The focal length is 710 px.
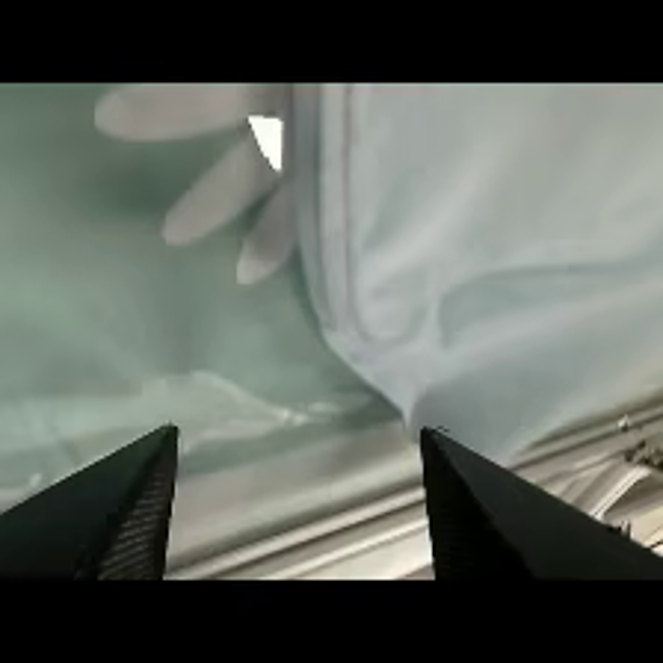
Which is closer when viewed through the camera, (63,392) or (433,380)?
(63,392)

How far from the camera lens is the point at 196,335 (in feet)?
0.580

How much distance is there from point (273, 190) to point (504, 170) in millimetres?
67

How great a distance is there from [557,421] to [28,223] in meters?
0.288

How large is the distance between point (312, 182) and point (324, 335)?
58 mm

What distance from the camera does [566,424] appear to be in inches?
14.22

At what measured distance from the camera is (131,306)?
0.159 m

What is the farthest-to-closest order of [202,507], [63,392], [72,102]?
[202,507], [63,392], [72,102]

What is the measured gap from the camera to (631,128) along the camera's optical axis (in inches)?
7.65

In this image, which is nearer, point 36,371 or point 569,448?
point 36,371

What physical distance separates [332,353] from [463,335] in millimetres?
54

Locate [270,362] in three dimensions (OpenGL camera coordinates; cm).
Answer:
(-1.1, -0.6, -20.0)

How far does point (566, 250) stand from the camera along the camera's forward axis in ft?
0.750

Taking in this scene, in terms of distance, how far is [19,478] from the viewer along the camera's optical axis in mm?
185

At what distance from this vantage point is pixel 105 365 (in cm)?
17.0

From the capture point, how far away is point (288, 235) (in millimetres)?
164

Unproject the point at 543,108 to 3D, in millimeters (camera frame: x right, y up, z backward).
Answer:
(56, 57, -171)

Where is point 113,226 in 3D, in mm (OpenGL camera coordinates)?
(-38, 23, -140)

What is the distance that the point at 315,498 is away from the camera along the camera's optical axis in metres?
0.285

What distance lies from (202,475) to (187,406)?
0.127ft

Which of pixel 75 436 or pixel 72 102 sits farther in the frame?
pixel 75 436

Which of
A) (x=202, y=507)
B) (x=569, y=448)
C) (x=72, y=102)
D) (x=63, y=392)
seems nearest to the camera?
(x=72, y=102)

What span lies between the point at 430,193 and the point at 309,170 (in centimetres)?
3.9
